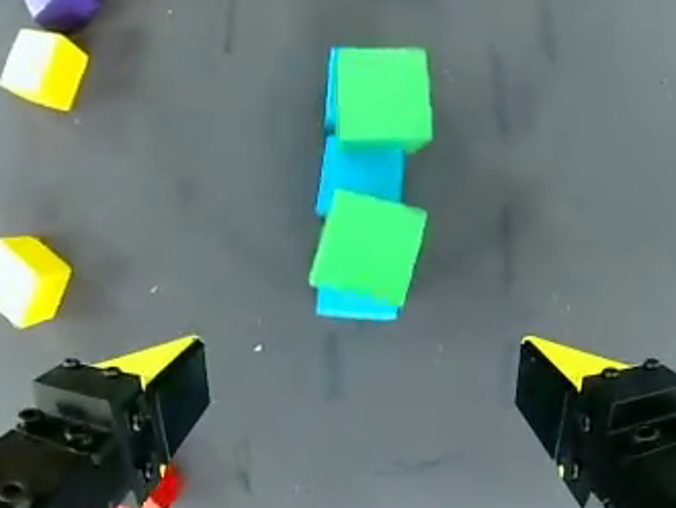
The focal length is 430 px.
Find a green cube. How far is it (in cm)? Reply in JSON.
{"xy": [371, 238], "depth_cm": 13.1}
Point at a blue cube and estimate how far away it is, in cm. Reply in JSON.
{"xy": [361, 171], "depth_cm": 16.0}
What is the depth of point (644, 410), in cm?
5.9
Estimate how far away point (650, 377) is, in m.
0.065
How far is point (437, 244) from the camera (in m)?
0.192
